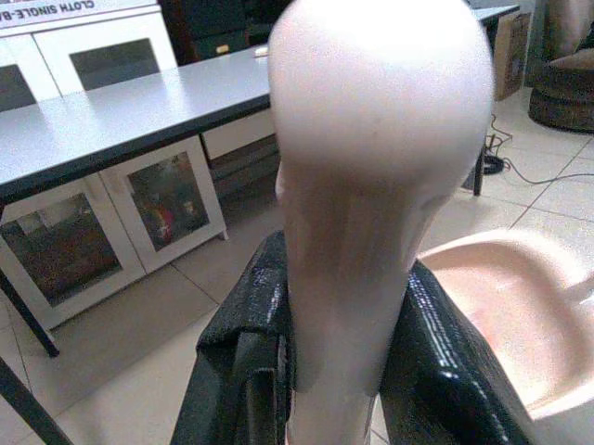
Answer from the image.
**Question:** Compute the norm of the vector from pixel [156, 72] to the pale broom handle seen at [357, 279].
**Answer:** That's roughly 1.164 meters.

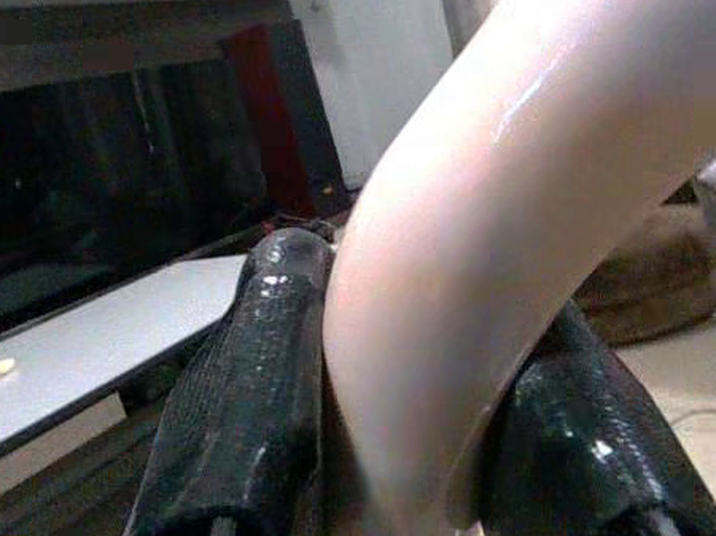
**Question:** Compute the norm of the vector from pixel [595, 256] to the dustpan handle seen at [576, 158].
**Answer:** That's roughly 0.011 meters.

